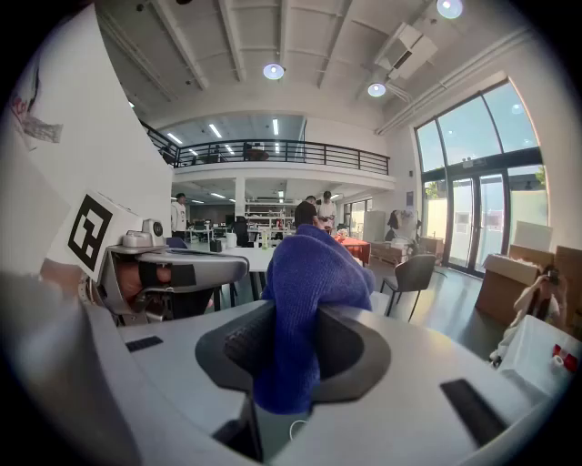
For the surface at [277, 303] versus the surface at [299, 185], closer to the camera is the surface at [277, 303].
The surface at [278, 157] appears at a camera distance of 4.28 m.
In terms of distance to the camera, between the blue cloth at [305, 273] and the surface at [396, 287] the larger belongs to the surface at [396, 287].
